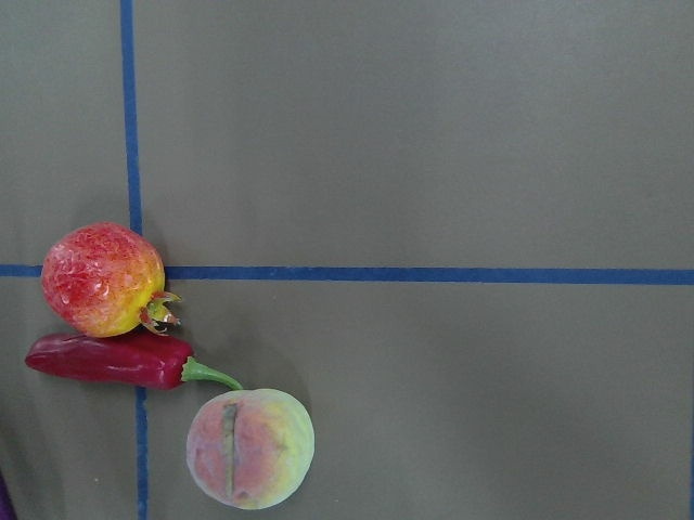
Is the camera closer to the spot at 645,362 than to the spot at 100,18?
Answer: yep
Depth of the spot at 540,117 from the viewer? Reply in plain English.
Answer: The spot at 540,117 sits 32.9 cm from the camera.
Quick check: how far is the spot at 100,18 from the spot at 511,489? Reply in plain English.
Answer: A straight line from the spot at 100,18 to the spot at 511,489 would be 46.0 cm long.
